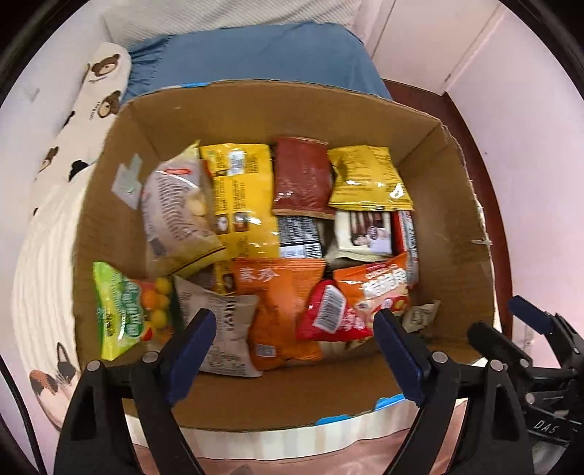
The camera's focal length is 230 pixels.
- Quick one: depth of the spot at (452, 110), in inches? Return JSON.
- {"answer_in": 53.7}
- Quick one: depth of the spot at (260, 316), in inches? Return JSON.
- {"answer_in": 7.3}
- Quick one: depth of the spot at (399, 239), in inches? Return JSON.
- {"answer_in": 8.5}
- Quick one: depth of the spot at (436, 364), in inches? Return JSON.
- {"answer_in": 2.4}
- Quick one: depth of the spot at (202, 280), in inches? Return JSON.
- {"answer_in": 7.8}
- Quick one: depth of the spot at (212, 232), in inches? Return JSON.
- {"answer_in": 7.0}
